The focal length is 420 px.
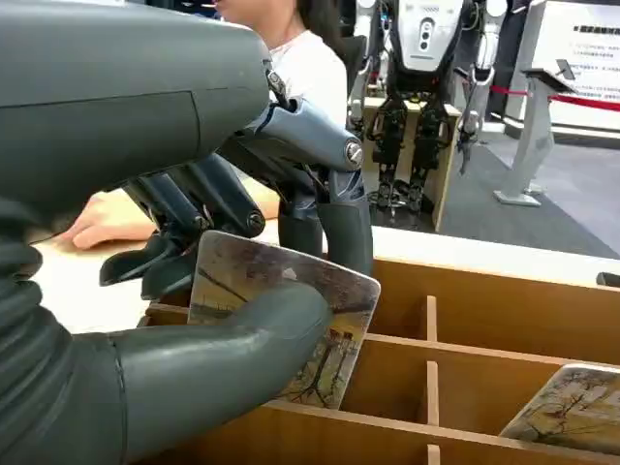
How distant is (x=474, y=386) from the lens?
13.4 centimetres

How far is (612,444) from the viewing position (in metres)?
0.11

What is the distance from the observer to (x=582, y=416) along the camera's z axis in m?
0.10

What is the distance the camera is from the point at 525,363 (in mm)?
127

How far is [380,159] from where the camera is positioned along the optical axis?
2070mm

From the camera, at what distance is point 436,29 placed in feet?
5.60

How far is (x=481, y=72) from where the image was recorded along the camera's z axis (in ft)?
5.88

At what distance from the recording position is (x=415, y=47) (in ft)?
5.73
